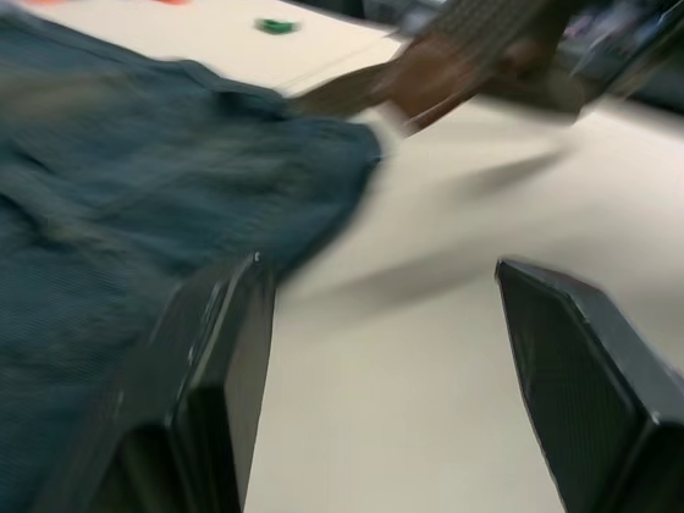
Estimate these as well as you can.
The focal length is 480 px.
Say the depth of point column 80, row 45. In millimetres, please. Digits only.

388

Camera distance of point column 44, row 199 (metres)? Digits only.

0.216

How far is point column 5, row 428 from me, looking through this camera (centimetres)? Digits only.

14.2

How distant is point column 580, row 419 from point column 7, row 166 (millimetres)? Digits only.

262

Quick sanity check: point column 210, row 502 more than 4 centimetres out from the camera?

Yes.

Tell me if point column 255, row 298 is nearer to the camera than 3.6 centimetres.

No.

